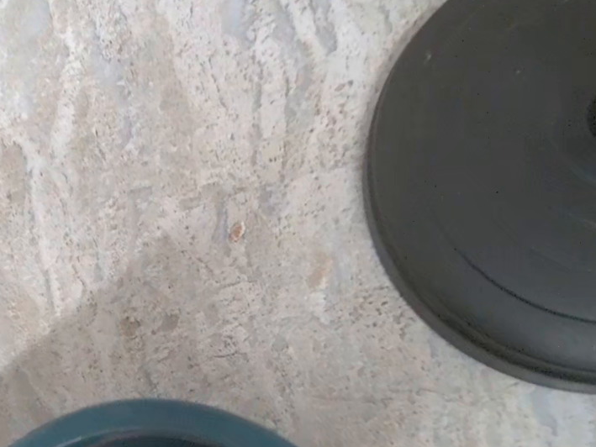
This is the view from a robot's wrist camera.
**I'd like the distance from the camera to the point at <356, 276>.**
16.8 centimeters.

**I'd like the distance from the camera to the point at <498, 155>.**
15.8 centimeters.

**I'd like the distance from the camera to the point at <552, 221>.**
15.3 centimeters.

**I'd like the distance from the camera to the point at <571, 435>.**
15.1 centimeters.

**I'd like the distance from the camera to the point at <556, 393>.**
15.4 centimeters.

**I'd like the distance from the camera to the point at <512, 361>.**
14.9 centimeters.

